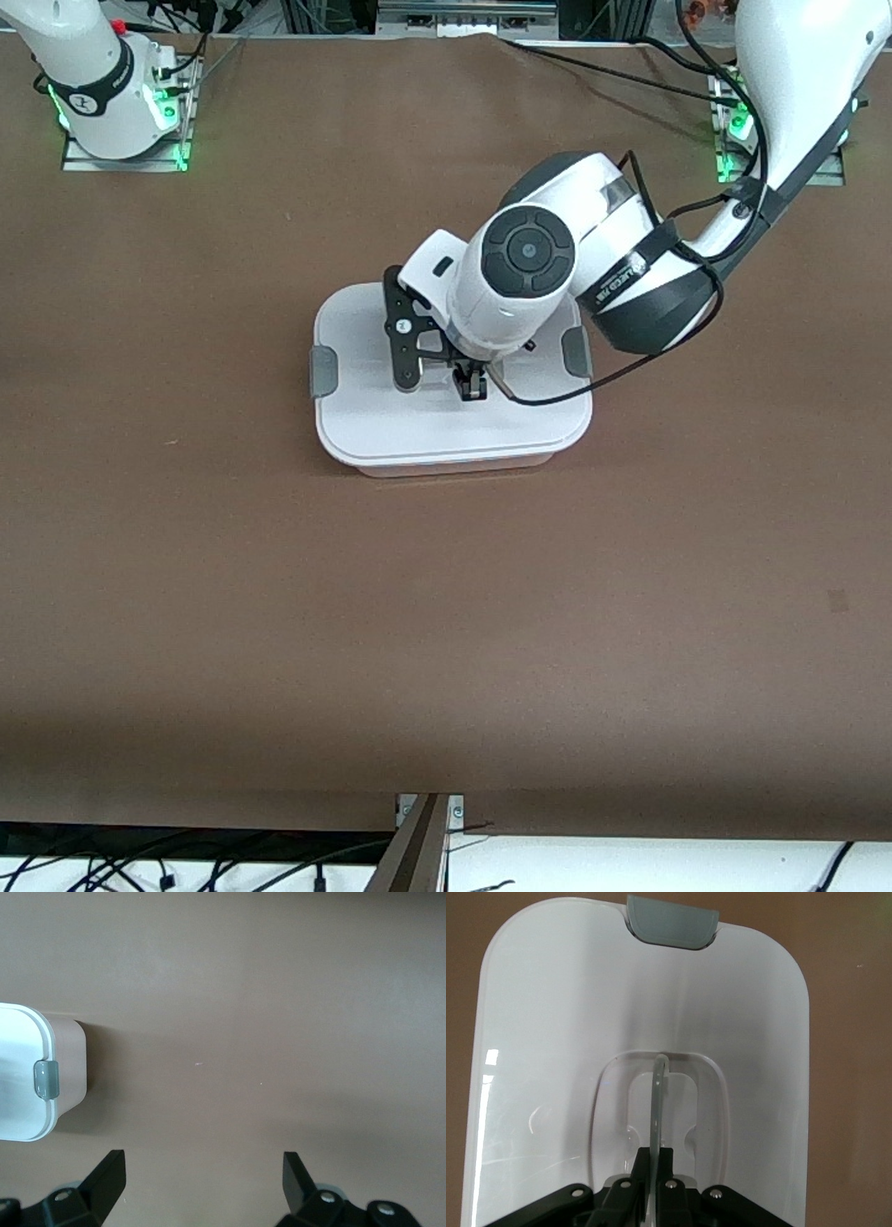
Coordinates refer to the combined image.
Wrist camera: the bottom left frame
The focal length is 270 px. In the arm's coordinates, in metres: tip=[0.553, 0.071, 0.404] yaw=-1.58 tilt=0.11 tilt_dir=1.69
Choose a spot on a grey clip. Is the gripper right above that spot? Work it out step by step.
Grey clip: at (46, 1079)
Where the gripper would land: (238, 1063)
Error right in the picture ≈ -0.307 m
Error up in the picture ≈ -0.005 m
Picture right, in the arm's axes = (cos(yaw), sin(yaw)) = (cos(-1.58), sin(-1.58)) = (-0.009, -1.000)
Picture up, in the arm's axes = (-sin(yaw), cos(yaw)) = (1.000, -0.009)
Move = error right × picture right + error up × picture up = -0.307 × (-0.009, -1.000) + (-0.005) × (1.000, -0.009) = (-0.002, 0.307) m
Goal = tip + move = (0.553, 0.071) + (-0.002, 0.307) = (0.551, 0.378) m
Distance to move = √((-0.002)² + 0.307²) = 0.307 m
Lined up (within 0.02 m)? 0.307 ≥ 0.02, so no
